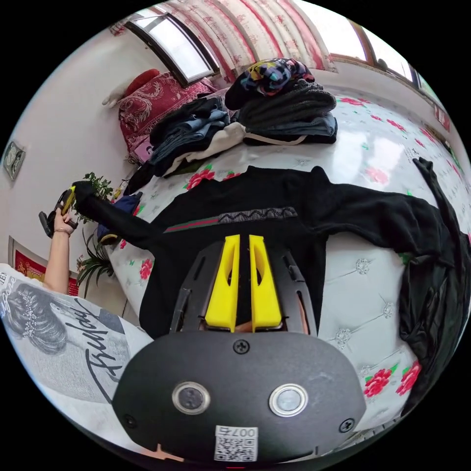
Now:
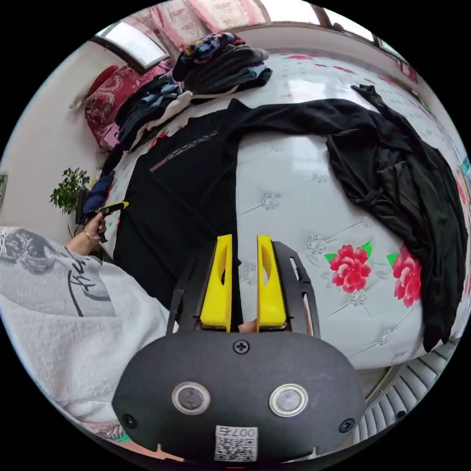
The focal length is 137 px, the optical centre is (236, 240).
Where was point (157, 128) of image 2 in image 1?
[198, 162]
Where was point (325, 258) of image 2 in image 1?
[367, 379]
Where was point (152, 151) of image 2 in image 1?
[195, 195]
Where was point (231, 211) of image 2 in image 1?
hidden
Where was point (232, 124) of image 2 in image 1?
[314, 207]
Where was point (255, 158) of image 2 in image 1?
[340, 275]
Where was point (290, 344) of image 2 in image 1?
on the gripper
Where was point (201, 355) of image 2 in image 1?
on the gripper
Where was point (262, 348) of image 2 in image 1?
on the gripper
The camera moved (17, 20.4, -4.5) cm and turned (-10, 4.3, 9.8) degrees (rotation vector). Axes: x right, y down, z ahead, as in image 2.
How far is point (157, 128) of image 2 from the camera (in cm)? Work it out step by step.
Match in image 1: (198, 162)
Lens distortion: too large to triangulate
Estimated depth ≈ 58.6 cm
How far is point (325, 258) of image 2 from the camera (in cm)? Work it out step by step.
Match in image 1: (367, 379)
Lens distortion: too large to triangulate
Estimated depth ≈ 22.5 cm
